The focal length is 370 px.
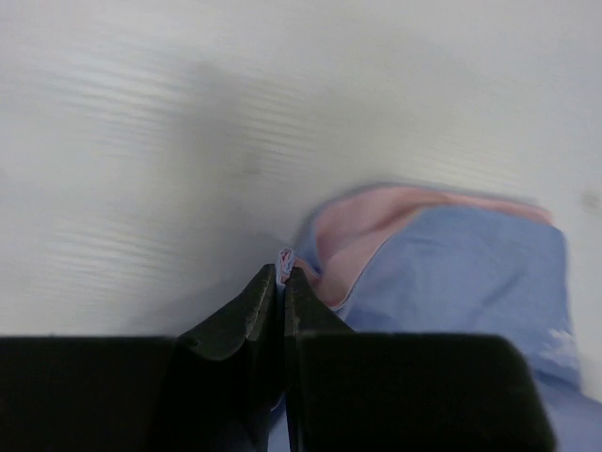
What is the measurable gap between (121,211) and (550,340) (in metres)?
0.236

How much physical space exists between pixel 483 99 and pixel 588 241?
10.8cm

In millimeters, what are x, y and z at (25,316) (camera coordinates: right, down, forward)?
(-107, 34, 143)

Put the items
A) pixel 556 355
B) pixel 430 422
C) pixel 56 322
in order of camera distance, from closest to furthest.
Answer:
pixel 430 422
pixel 56 322
pixel 556 355

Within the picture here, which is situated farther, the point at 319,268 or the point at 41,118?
the point at 319,268

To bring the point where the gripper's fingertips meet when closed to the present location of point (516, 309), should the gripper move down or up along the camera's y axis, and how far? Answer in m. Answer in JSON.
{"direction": "down", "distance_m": 0.026}

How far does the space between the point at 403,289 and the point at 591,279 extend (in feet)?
0.403

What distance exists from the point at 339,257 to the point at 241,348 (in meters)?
0.106

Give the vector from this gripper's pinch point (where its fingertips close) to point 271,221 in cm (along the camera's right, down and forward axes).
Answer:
(-0.6, -2.1, 0.8)

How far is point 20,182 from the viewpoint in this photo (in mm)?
132

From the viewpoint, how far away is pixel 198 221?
15.0cm

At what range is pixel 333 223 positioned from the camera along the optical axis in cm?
16.2

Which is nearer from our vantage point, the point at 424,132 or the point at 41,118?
the point at 41,118

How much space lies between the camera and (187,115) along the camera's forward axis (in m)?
0.138

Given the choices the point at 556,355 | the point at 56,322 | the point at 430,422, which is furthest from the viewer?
the point at 556,355

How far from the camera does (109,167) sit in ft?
0.450

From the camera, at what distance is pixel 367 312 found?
0.174m

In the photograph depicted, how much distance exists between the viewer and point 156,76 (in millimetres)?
133

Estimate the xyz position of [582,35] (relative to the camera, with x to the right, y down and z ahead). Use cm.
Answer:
(13.3, -9.1, 17.0)

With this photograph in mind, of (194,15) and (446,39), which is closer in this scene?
(194,15)

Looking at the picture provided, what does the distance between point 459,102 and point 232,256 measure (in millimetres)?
121

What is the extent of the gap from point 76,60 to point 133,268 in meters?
0.078

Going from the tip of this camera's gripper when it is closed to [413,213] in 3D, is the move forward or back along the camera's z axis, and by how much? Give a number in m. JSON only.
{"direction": "forward", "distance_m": 0.025}

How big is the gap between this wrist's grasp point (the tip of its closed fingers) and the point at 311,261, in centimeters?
1.9

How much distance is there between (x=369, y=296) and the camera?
0.174 m

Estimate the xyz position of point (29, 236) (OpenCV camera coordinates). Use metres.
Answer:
(-0.101, 0.002, 0.137)

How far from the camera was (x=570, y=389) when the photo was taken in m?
0.221
